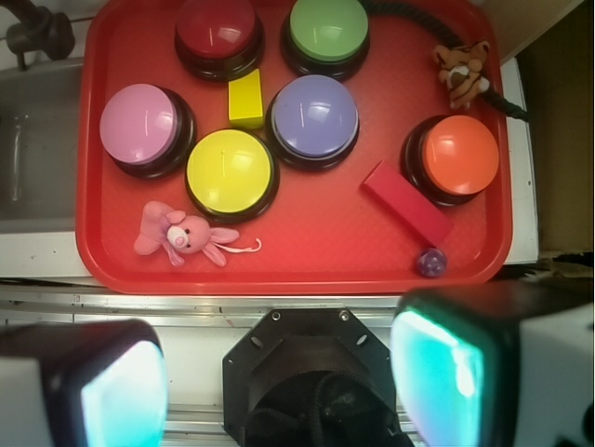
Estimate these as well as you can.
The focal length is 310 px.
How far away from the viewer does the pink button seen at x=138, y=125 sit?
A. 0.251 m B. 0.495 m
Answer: A. 0.251 m
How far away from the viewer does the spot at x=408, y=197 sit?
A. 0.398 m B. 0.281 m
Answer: B. 0.281 m
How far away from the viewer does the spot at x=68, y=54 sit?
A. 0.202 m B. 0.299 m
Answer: B. 0.299 m
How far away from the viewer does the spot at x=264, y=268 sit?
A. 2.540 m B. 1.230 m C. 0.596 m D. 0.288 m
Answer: D. 0.288 m
